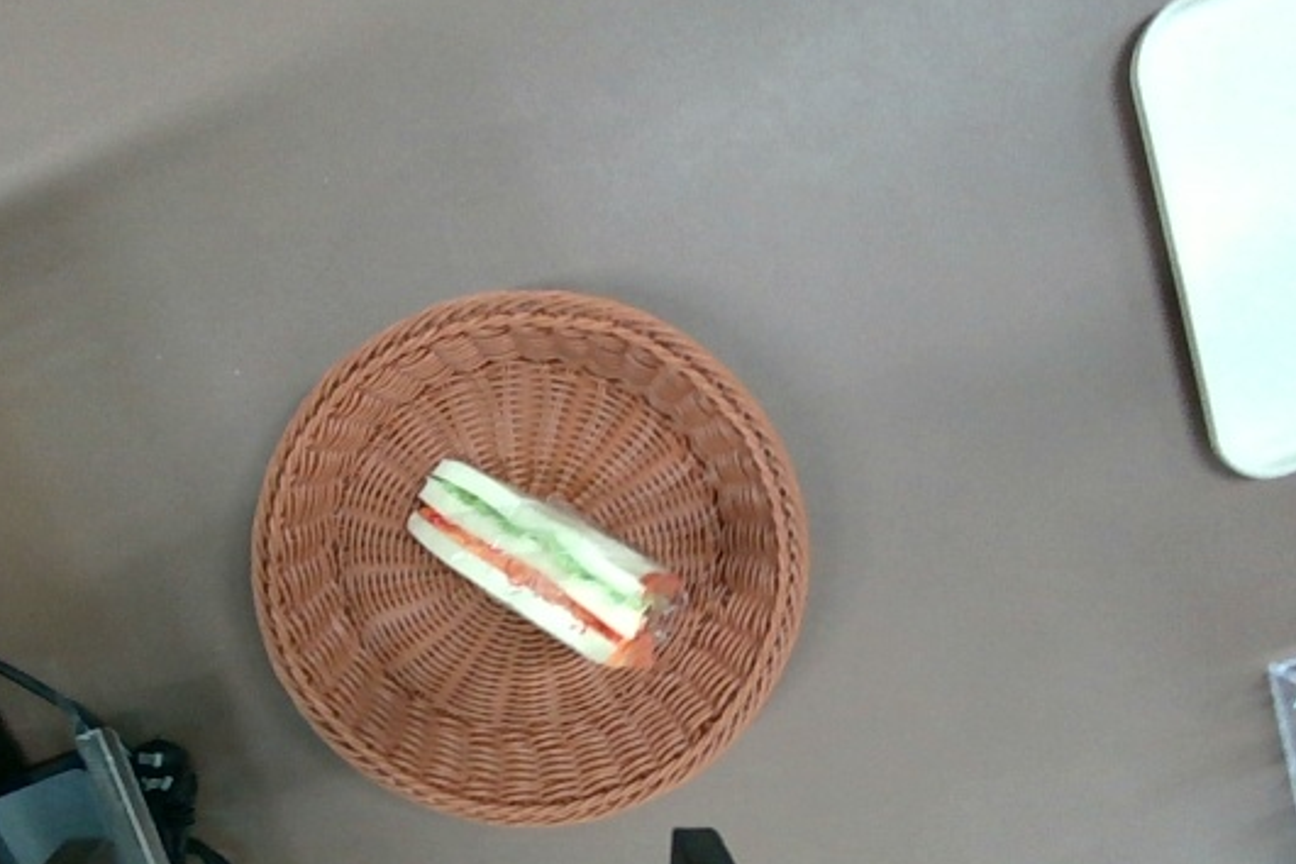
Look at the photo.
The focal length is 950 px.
Give me the width of the round reddish-brown wicker basket, please.
A: 63mm B: 106mm C: 176mm D: 293mm
D
i wonder if the wrapped triangular sandwich is wider than 30mm
A: No B: Yes
B
So which is further, the round reddish-brown wicker basket or the wrapped triangular sandwich?
A: the wrapped triangular sandwich B: the round reddish-brown wicker basket
B
What is the true length of the wrapped triangular sandwich, not its size in pixels?
A: 147mm B: 227mm C: 96mm D: 62mm
A
